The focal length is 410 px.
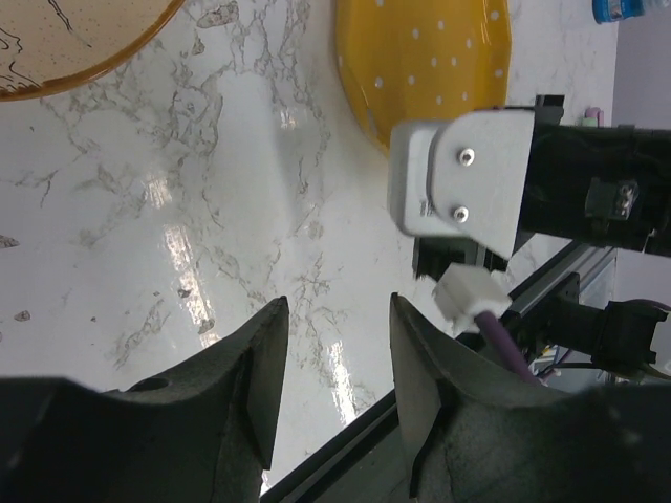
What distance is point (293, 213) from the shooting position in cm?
26.3

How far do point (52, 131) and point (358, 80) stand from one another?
0.579 feet

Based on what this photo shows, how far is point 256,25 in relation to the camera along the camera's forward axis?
226mm

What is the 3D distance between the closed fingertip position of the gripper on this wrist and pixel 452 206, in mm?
53

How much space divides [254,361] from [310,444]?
0.824 ft

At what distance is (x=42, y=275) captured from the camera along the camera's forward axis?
7.07 inches

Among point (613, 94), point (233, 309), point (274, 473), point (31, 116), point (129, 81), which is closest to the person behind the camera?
point (31, 116)

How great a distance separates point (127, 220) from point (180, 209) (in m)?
0.03

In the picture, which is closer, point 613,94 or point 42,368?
point 42,368

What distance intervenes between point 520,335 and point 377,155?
0.34 m

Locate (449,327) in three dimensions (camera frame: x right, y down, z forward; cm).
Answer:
(10.9, 7.5, 41.4)

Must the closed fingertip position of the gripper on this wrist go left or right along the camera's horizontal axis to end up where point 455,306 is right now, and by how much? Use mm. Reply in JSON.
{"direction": "right", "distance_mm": 40}

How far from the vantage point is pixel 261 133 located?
0.24 m

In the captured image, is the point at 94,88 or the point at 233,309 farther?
the point at 233,309

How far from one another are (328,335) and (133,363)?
5.28 inches

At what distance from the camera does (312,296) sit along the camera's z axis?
28.6 centimetres

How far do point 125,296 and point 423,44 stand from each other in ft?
0.86

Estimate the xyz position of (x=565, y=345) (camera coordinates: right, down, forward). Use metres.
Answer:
(0.298, 0.123, 0.542)

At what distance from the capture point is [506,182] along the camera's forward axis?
0.466 ft

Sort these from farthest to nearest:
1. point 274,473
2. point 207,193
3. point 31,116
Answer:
point 274,473 > point 207,193 > point 31,116

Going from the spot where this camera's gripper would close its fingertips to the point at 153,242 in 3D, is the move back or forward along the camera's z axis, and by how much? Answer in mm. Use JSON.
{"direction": "forward", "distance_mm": 60}

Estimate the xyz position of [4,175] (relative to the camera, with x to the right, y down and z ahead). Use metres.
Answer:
(-0.137, -0.032, 0.166)

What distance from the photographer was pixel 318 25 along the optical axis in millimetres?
253

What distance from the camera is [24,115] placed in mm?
167

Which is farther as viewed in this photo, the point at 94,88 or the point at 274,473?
the point at 274,473

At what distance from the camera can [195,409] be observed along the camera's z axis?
56 millimetres

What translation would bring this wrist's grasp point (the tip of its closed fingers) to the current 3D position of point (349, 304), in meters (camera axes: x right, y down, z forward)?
(0.008, 0.020, 0.163)
